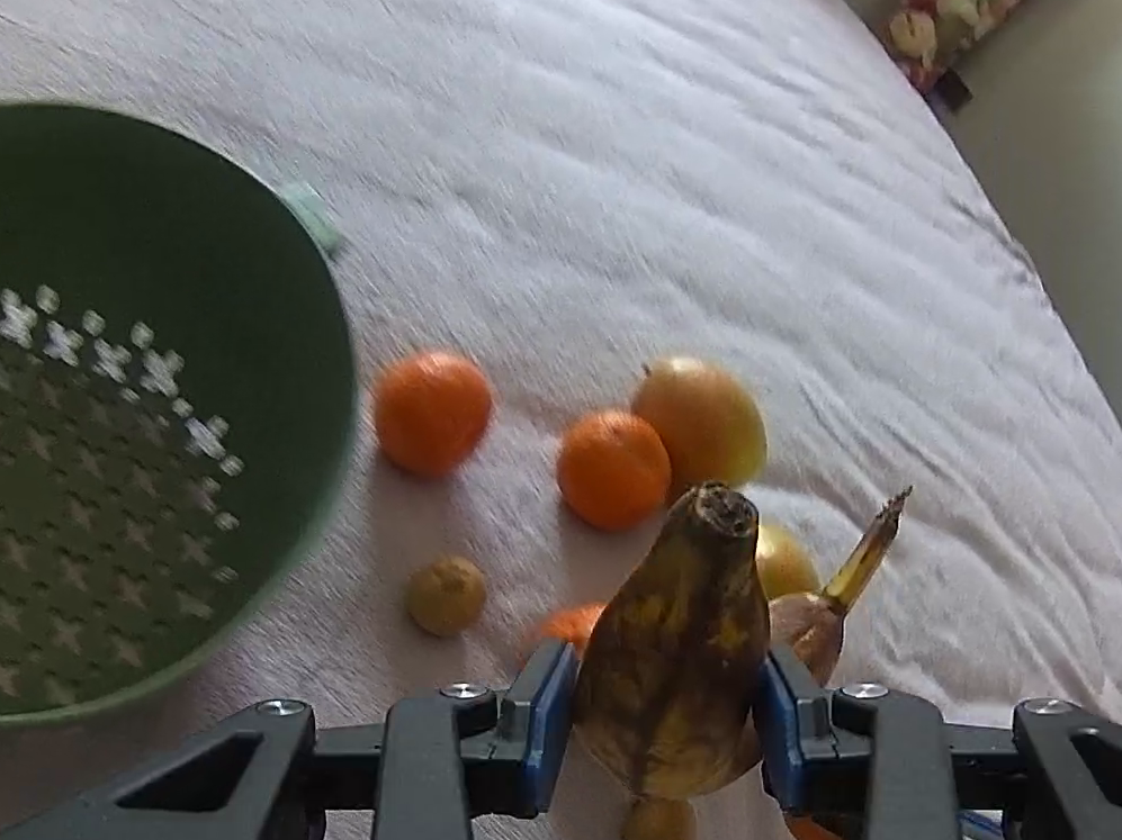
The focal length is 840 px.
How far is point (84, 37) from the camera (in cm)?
31.3
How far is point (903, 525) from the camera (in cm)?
47.5
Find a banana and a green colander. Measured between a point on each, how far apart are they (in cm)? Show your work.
Banana: pixel (676, 648), depth ≈ 12.2 cm
Green colander: pixel (63, 404), depth ≈ 22.9 cm
Offset in the image plane ≈ 21.1 cm
Depth offset = 22.9 - 12.2 = 10.7 cm
Straight-line distance = √(offset in the image plane² + depth offset²) = √(21.1² + 10.7²) = 23.7 cm
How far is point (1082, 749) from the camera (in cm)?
8.7
